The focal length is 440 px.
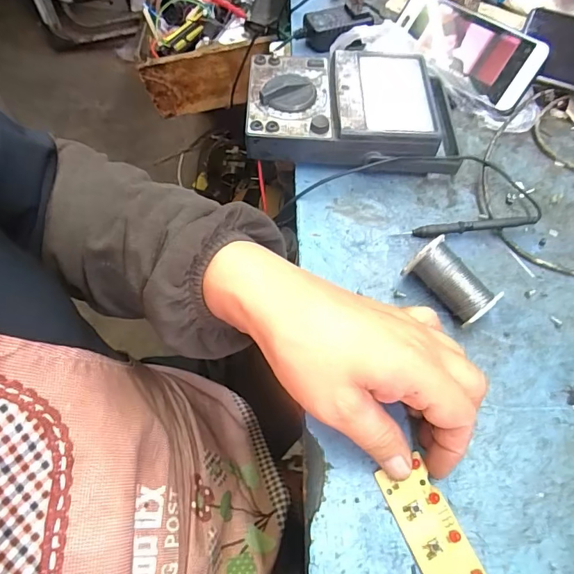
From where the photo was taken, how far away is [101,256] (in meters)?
0.29

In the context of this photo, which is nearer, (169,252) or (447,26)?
(169,252)

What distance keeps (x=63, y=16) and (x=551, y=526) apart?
2.32m

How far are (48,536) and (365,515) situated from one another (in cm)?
16.1

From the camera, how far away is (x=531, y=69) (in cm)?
42.0

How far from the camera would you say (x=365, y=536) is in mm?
251

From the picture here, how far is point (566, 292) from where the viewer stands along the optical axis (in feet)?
1.11

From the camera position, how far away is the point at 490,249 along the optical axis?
0.36 m

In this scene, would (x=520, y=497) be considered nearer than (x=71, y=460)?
No

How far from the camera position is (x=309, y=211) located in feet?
1.24

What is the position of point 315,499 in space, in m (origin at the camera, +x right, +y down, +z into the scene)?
(0.018, 0.126, 0.261)

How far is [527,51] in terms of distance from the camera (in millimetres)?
421

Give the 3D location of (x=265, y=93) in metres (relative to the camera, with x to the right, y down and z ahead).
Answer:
(-0.017, -0.166, 0.384)

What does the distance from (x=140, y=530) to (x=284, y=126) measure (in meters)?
0.31

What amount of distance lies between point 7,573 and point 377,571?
0.580 ft

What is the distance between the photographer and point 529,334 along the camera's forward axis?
1.044 ft

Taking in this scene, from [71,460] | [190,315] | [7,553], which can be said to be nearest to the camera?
[7,553]

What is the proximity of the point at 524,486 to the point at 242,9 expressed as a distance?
2.674 feet

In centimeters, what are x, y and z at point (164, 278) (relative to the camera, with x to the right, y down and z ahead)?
(-6.8, -0.5, 25.4)

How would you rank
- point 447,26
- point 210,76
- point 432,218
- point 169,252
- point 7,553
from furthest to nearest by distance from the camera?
point 210,76
point 447,26
point 432,218
point 169,252
point 7,553

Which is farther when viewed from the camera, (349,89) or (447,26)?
(447,26)

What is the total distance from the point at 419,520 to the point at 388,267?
0.18 m

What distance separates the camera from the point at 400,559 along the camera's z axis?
246 mm
